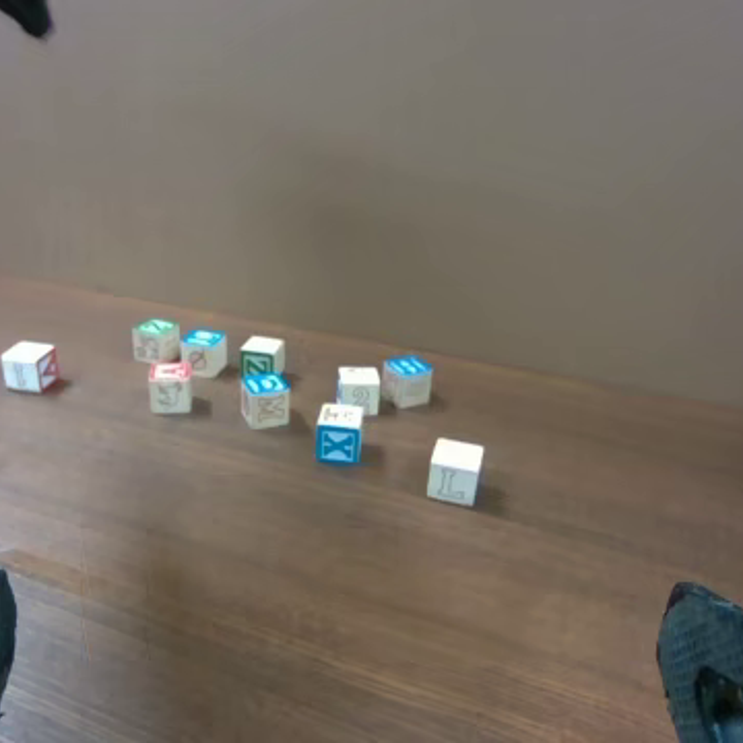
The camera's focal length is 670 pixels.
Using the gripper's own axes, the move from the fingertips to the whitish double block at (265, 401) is 2.2 inches to the left, 6.1 inches down and 14.4 inches forward.
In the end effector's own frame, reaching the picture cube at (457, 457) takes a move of 2.9 inches to the right, 6.2 inches down and 11.6 inches forward.
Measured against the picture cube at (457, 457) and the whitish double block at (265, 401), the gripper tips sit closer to the picture cube.
